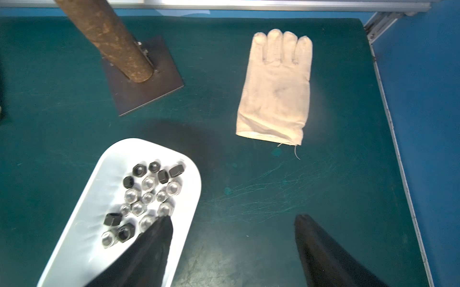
**How much more forward travel do the fingers need to be level with the brown trunk @ (117, 41)? [cm] Roughly is fine.**
approx. 22 cm

**What is the lateral distance, with direction, from the gripper tips to the brown trunk @ (117, 41)? [cm] Roughly is fine.**
18 cm to the left

**Are my finger tips less than 70 cm off from the box @ (82, 235)?**
yes

